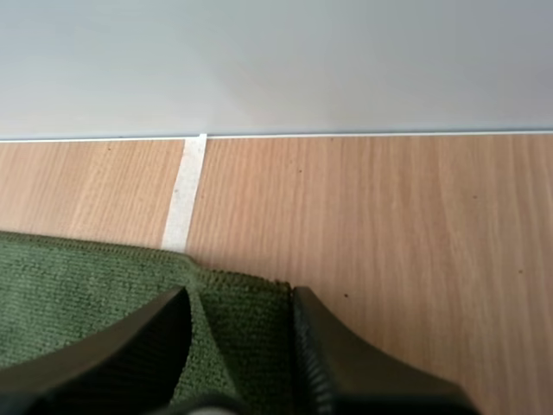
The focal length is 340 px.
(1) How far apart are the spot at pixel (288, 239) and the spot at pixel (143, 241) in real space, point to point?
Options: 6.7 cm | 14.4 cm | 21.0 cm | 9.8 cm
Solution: 6.7 cm
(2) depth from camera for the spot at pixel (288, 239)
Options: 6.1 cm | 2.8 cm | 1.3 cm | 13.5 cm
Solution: 13.5 cm
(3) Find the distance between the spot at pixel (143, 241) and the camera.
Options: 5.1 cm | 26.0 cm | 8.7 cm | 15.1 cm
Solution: 15.1 cm
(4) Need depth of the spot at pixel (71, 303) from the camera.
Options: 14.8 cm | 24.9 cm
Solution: 14.8 cm
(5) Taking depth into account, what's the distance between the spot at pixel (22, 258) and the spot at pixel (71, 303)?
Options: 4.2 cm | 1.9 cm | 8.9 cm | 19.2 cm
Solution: 4.2 cm
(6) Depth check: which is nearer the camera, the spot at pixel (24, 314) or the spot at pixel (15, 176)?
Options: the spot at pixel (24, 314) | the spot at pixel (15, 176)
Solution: the spot at pixel (24, 314)
